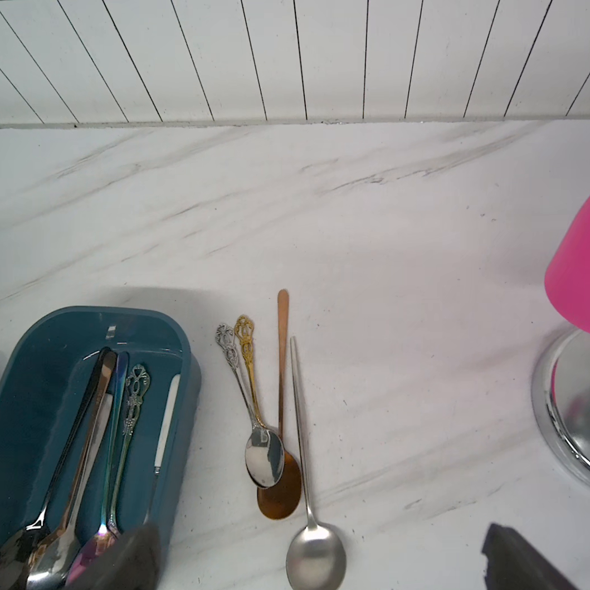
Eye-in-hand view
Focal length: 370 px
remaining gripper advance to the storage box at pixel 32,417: 21.4 cm
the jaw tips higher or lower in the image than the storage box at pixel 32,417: lower
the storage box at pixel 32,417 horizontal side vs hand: left
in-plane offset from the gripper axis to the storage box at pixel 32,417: 27.0 cm to the left, then 13.2 cm down
